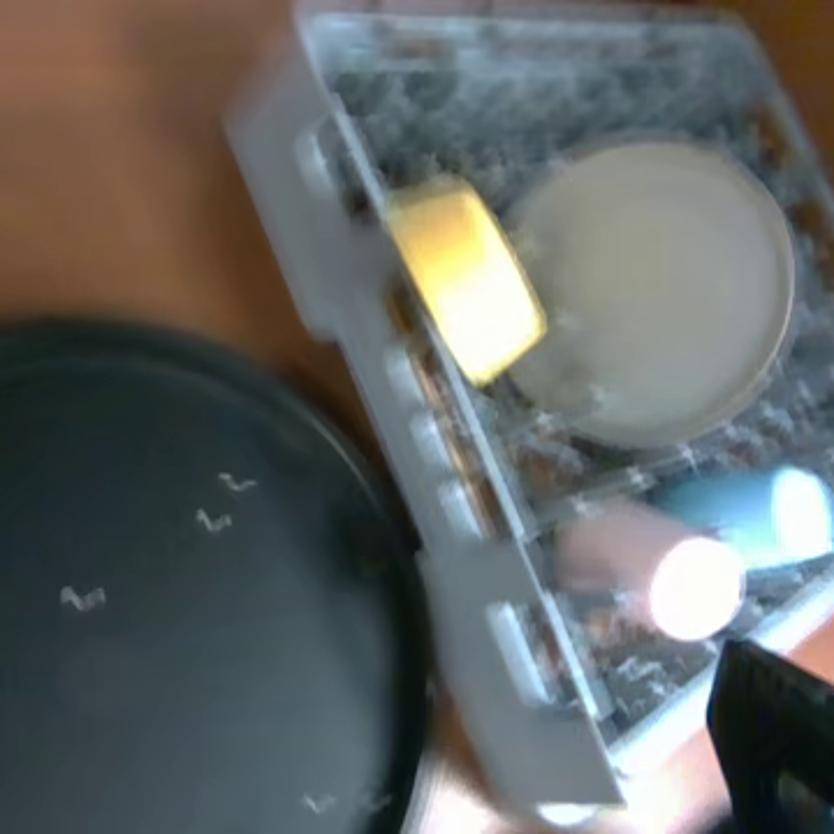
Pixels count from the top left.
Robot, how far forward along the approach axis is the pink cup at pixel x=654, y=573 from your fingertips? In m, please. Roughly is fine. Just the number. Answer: 0.26
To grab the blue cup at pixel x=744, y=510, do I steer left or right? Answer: right
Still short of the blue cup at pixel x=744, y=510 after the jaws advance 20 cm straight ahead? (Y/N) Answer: Y.
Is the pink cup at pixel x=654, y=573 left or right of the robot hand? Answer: right
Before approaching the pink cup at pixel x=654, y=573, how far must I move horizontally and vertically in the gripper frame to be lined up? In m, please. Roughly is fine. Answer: 0.17 right, 0.19 down
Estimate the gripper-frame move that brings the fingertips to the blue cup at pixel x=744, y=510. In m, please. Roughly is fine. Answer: 0.25 right, 0.19 down, 0.33 forward
